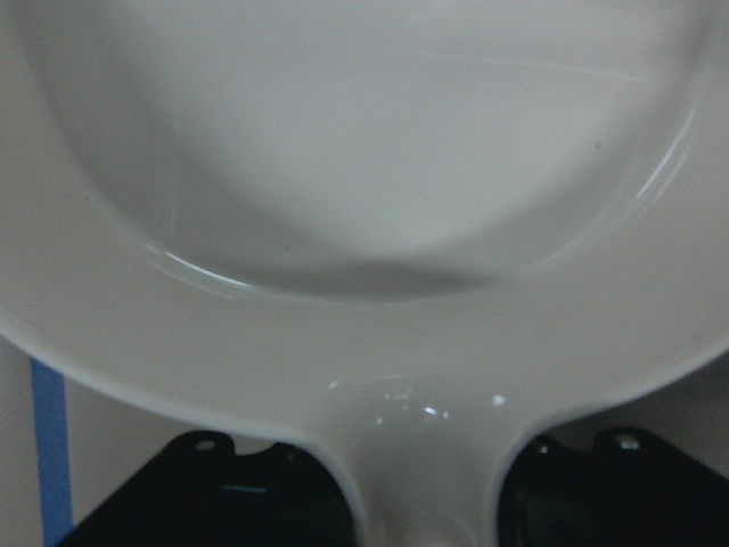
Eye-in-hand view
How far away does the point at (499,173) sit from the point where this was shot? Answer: 158 millimeters
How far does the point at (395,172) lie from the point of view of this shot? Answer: 153 millimeters
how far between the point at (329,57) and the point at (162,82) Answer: 47 millimeters
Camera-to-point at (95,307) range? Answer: 99 millimeters
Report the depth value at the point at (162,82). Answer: 147 millimeters
